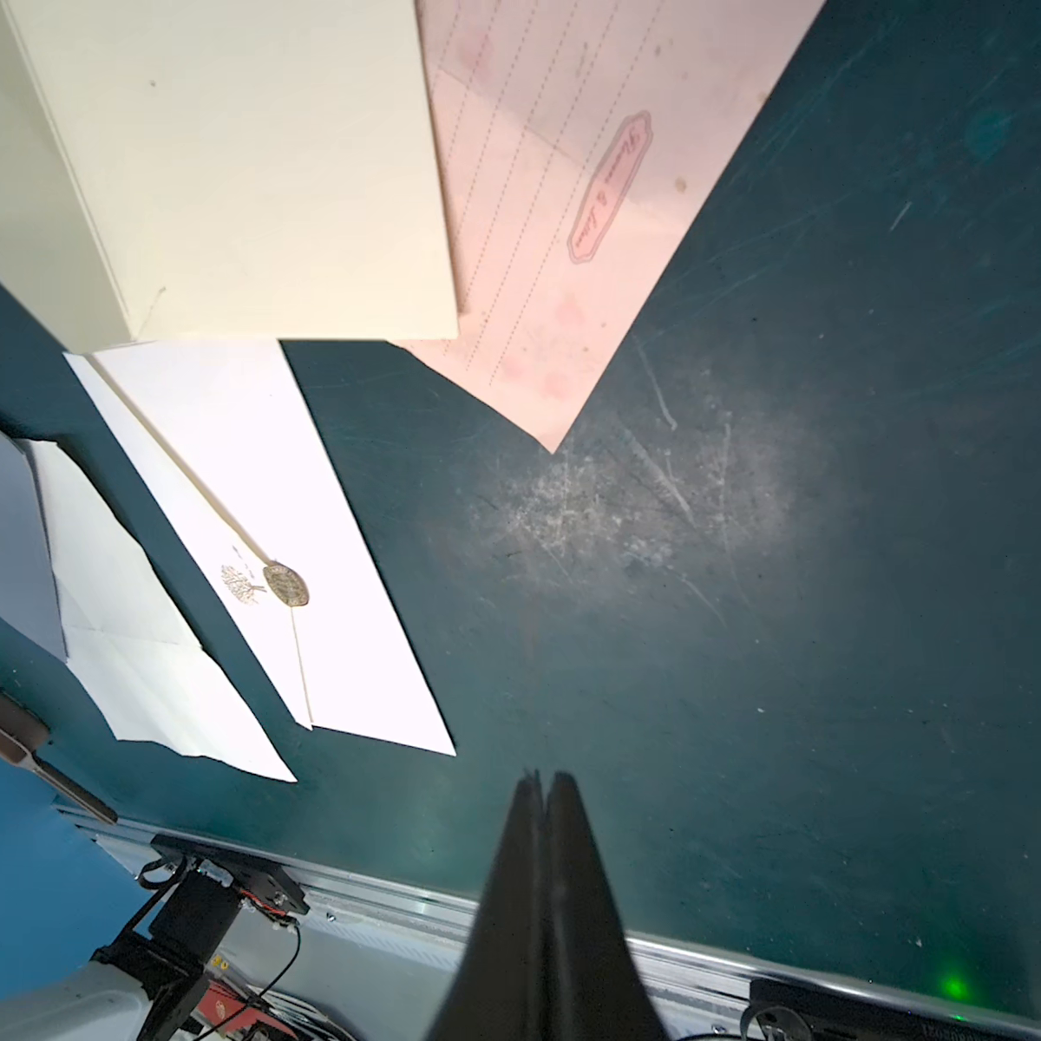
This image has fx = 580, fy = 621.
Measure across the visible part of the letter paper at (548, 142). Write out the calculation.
True size ≈ 7.1 cm
Edge pixels: (425, 68), (689, 226)
Apparent size = √((689 − 425)² + (226 − 68)²) = 308 px
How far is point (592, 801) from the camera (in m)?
0.28
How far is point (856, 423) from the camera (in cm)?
14.8
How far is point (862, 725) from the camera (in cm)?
20.0
